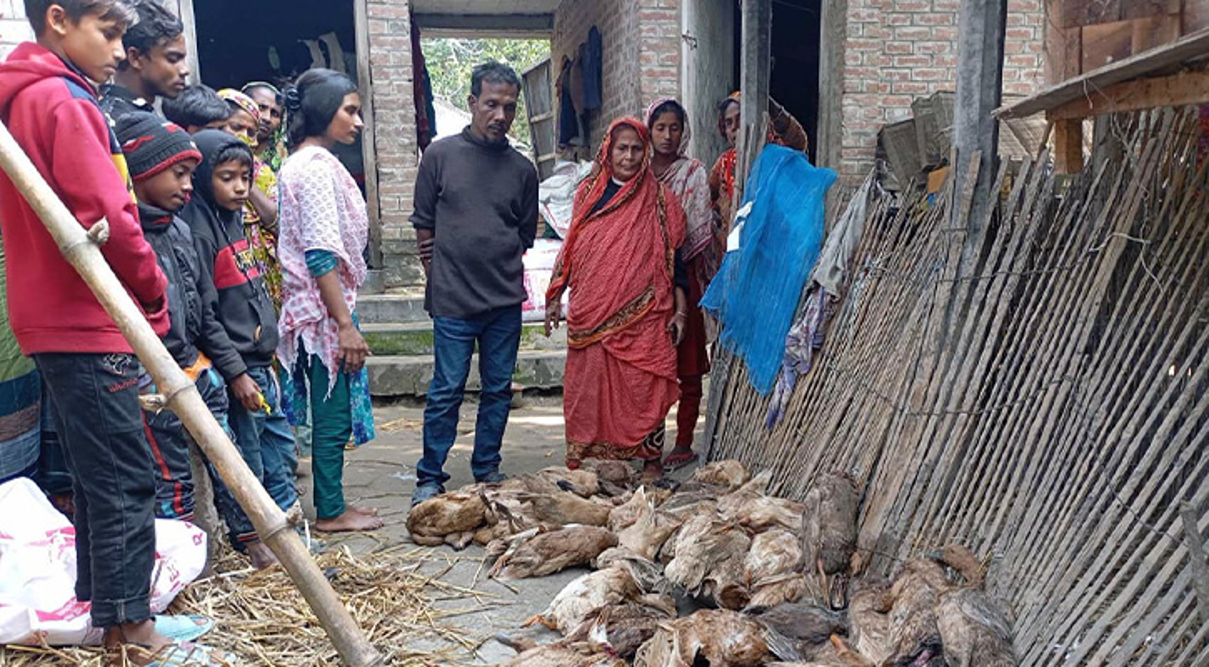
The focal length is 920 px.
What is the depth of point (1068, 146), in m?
3.19
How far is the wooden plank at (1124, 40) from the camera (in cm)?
255.7
